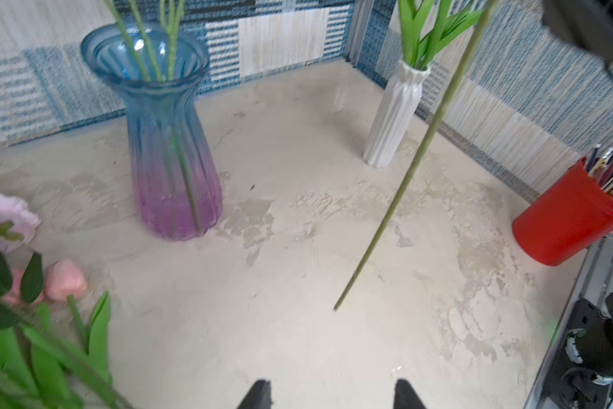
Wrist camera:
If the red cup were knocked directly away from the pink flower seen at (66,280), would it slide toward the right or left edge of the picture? right
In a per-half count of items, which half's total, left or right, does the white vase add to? right
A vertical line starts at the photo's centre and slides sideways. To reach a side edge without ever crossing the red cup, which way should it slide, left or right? left
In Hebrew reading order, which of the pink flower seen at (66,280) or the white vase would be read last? the pink flower
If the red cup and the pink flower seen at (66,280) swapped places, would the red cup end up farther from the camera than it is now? no
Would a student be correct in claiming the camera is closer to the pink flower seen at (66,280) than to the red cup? yes
